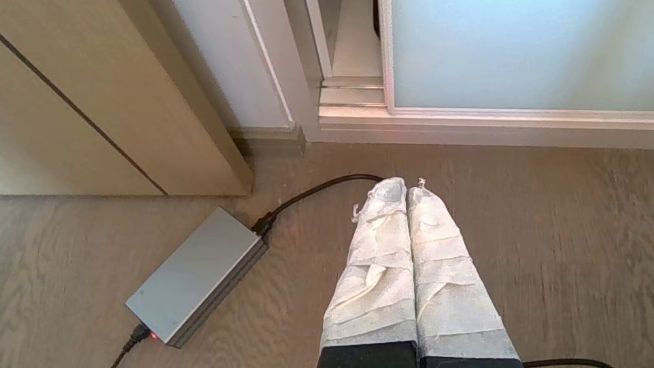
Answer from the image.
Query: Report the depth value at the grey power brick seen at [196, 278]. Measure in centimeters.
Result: 72.4 centimeters
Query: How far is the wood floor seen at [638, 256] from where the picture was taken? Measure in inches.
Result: 27.1 inches
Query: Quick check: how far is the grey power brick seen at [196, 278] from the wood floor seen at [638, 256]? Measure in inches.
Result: 28.8 inches
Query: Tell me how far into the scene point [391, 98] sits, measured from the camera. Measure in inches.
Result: 30.5 inches
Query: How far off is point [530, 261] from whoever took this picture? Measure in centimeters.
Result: 71.2 centimeters
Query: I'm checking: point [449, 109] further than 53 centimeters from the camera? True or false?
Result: true
